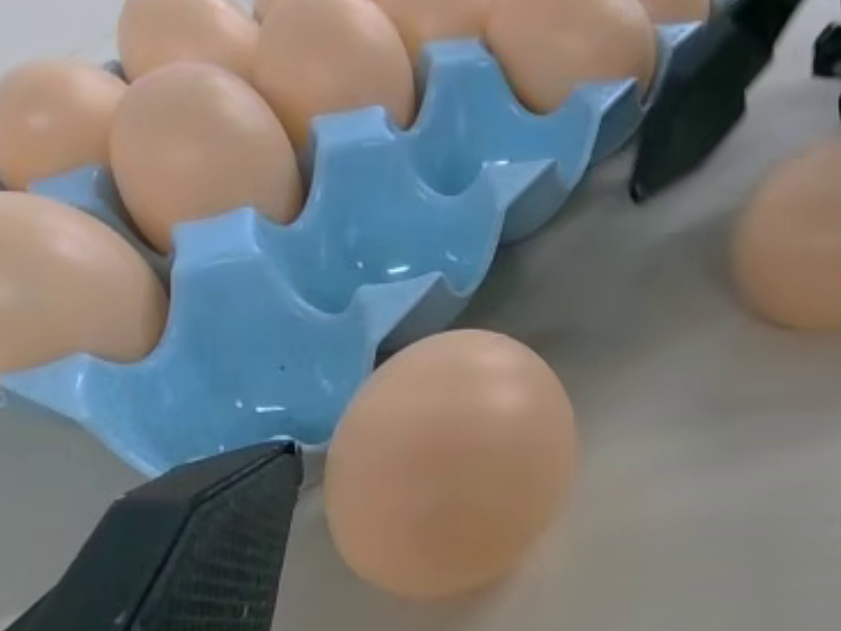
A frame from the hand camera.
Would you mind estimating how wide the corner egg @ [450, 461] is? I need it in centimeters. 4.0 cm.
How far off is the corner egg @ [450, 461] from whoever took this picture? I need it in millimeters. 146 mm.
